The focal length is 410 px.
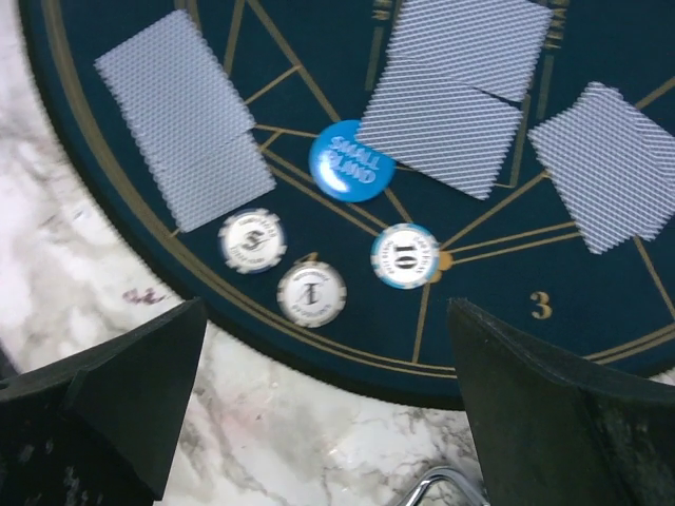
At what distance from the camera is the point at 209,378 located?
0.847 ft

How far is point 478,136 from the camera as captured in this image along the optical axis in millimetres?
256

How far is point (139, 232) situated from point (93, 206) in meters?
0.036

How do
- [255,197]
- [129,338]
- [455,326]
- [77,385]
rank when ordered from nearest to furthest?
1. [77,385]
2. [129,338]
3. [455,326]
4. [255,197]

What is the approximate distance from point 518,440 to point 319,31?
0.252 metres

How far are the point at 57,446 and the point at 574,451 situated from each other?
0.294ft

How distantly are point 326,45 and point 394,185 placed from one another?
0.318 feet

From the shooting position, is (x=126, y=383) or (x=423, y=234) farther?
(x=423, y=234)

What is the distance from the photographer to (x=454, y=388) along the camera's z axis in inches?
10.01

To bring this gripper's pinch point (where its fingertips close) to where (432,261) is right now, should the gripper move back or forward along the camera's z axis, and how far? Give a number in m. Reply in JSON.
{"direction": "forward", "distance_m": 0.104}

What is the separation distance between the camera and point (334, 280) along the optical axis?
0.829ft

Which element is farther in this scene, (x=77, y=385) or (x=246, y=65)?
(x=246, y=65)

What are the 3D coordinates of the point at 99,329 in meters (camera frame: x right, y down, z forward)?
(-0.152, 0.046, 0.258)

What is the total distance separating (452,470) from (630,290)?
158 mm

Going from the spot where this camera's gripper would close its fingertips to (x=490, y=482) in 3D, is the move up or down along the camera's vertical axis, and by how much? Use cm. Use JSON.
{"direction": "down", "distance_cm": 3.9}

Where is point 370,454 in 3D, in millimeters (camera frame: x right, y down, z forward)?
(19, 125, 258)

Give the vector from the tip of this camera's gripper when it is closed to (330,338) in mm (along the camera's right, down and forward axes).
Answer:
(0, 31, 105)

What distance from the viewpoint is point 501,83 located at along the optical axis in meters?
0.257

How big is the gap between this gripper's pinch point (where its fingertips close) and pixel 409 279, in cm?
11.4

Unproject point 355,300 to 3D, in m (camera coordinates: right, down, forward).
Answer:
(0.009, 0.028, 0.254)

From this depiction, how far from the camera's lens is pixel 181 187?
0.254 metres

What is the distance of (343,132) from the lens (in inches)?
9.95

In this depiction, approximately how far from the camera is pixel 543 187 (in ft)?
0.841

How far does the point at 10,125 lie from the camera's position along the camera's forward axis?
258 mm

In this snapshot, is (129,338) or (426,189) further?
(426,189)

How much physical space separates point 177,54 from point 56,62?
0.076 meters

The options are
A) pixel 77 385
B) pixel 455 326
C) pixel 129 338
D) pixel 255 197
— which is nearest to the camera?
pixel 77 385
